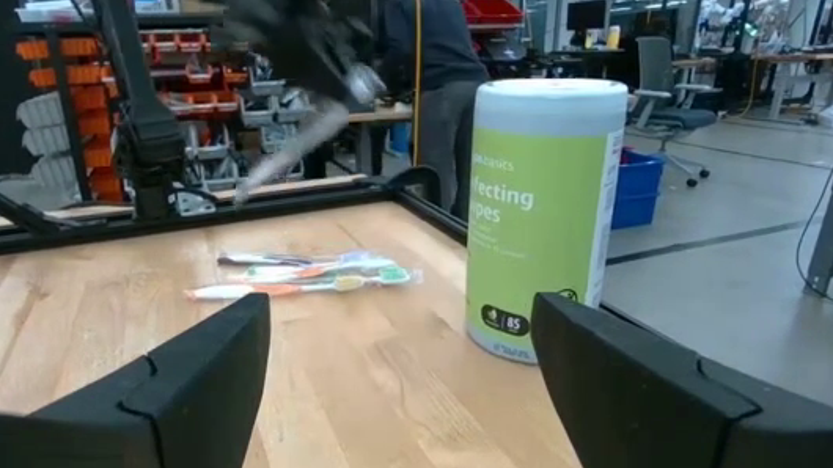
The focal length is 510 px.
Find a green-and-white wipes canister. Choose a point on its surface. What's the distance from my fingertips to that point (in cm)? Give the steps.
Where the fingertips would meet: pixel (397, 313), depth ~ 10.9 cm
Green-and-white wipes canister: pixel (549, 121), depth ~ 33.6 cm
Ahead = object depth - fingertip depth = 33.6 - 10.9 = 22.7 cm
Right of the fingertips ~ 12.2 cm
Down from the fingertips ~ -8.8 cm
Straight-line distance = sqrt(ahead**2 + right**2 + down**2) = sqrt(22.7**2 + 12.2**2 + (-8.8)**2) = 27.2 cm
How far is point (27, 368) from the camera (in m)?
0.42
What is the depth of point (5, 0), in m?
3.41
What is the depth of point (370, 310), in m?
0.50
